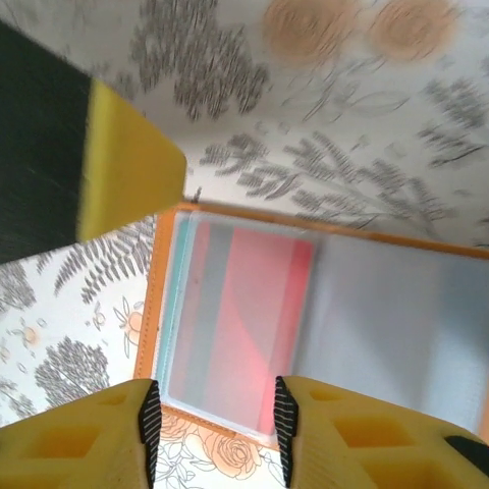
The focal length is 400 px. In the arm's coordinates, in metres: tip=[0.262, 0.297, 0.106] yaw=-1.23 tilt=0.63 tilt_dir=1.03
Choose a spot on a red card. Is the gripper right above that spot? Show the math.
Red card: pixel (262, 316)
Going straight down, the gripper lands at: (298, 333)
Gap right in the image ≈ -0.014 m
Gap up in the image ≈ 0.007 m
Image right, in the arm's axes = (cos(yaw), sin(yaw)) = (cos(-1.23), sin(-1.23)) = (0.334, -0.942)
Image up, in the arm's axes = (-sin(yaw), cos(yaw)) = (0.942, 0.334)
Move = gap right × image right + gap up × image up = -0.014 × (0.334, -0.942) + 0.007 × (0.942, 0.334) = (0.002, 0.016) m
Target = tip + move = (0.262, 0.297) + (0.002, 0.016) = (0.264, 0.313) m
Distance to move = √(0.002² + 0.016²) = 0.016 m
Lined up (within 0.02 m)? 0.016 < 0.02, so yes
